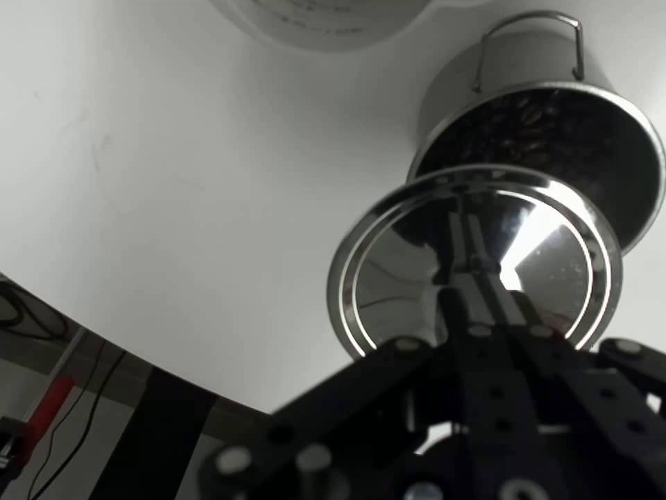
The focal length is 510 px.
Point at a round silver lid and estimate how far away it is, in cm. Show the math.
Position in the image: (547, 235)
Opposite edges: (332, 264), (620, 253)
Apparent span = sqrt((620 - 332)^2 + (264 - 253)^2) = 288 px
Real span: about 10.3 cm
Distance = focal length * real span / apparent span = 510 * 10.3 / 288 = 18.2 cm
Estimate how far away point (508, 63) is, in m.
0.233
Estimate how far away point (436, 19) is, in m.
0.229
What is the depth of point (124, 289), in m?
0.355
